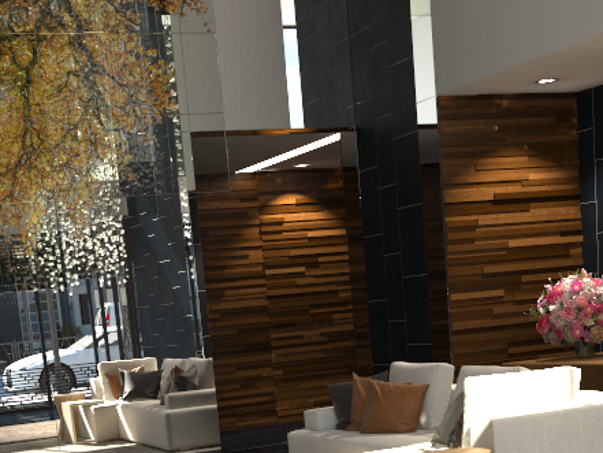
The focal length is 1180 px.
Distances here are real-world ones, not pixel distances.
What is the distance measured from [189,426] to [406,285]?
2.18 meters

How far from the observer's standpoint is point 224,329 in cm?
1331

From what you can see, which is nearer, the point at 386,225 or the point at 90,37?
the point at 90,37

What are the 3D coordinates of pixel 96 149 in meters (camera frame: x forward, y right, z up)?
(8.95, -1.49, 0.53)

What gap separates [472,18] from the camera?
916cm

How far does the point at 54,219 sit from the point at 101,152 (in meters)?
0.61

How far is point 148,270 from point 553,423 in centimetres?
454

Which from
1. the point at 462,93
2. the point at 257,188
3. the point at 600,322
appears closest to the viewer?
the point at 600,322

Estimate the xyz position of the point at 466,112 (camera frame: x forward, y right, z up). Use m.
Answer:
(9.73, 1.28, 0.83)

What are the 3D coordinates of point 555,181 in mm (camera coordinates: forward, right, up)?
(10021, 2053, 332)

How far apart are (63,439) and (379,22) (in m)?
4.27

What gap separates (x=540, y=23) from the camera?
8.41 meters

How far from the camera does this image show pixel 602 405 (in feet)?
21.2

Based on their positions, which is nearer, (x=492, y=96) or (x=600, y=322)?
(x=600, y=322)

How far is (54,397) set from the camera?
31.3 ft

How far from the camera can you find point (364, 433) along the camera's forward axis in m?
8.05

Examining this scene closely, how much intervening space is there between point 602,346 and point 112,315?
13.2 ft

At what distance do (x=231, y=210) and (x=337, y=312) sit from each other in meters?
1.70

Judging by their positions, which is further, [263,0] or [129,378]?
[263,0]

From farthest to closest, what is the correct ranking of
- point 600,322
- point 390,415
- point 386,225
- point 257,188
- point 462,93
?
point 257,188 → point 386,225 → point 462,93 → point 600,322 → point 390,415

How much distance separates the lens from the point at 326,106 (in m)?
10.8

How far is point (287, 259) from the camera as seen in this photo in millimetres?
13697

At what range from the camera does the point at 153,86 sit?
9.17 metres
